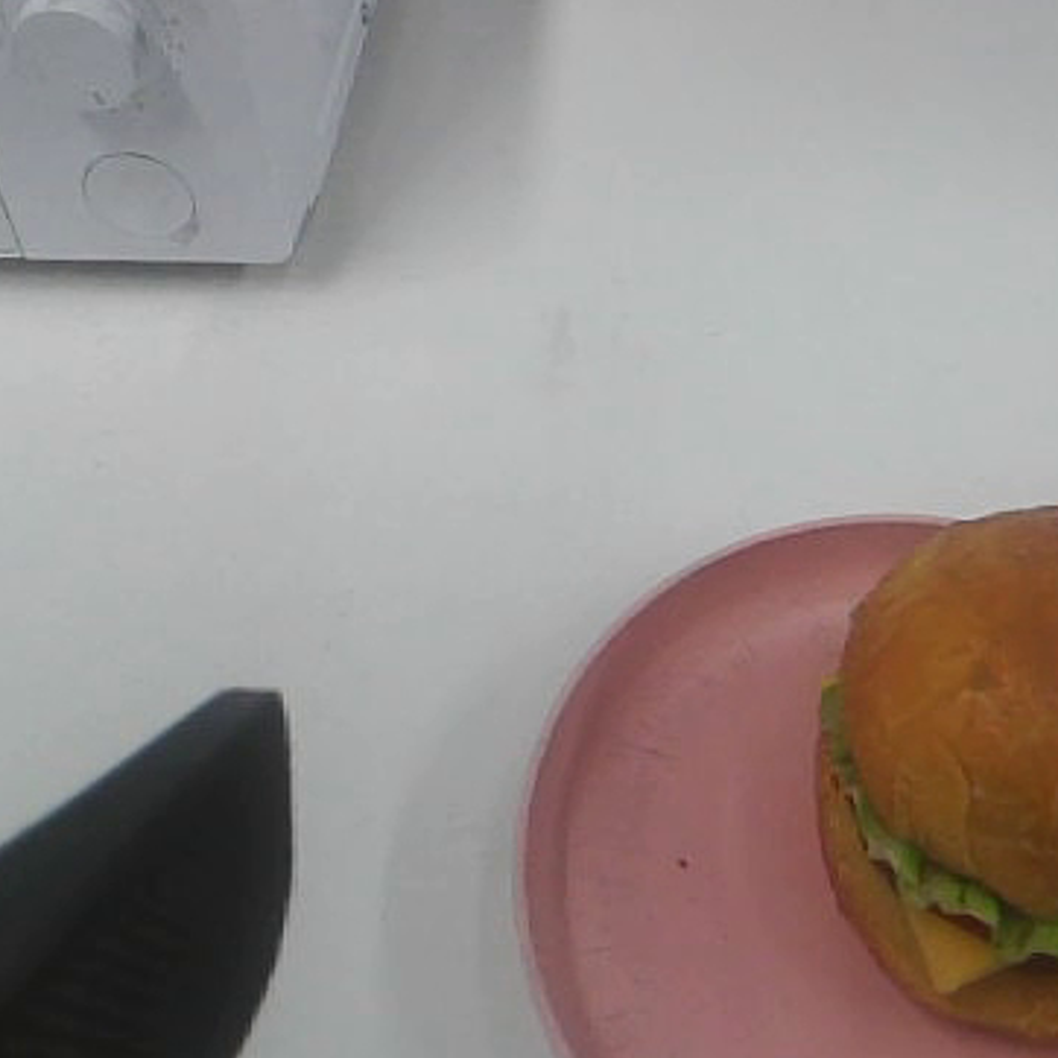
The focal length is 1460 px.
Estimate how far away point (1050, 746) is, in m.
0.30
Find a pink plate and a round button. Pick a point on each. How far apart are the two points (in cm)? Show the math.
Pink plate: pixel (732, 1033), depth ≈ 34.7 cm
Round button: pixel (138, 197), depth ≈ 48.8 cm
Gap across the image ≈ 29.4 cm
Depth gap = 48.8 - 34.7 = 14.1 cm
Distance = √(gap across the image² + depth gap²) = √(29.4² + 14.1²) = 32.6 cm
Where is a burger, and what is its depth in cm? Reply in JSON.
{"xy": [1009, 664], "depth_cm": 30.7}
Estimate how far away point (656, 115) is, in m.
0.60
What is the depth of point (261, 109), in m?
0.47
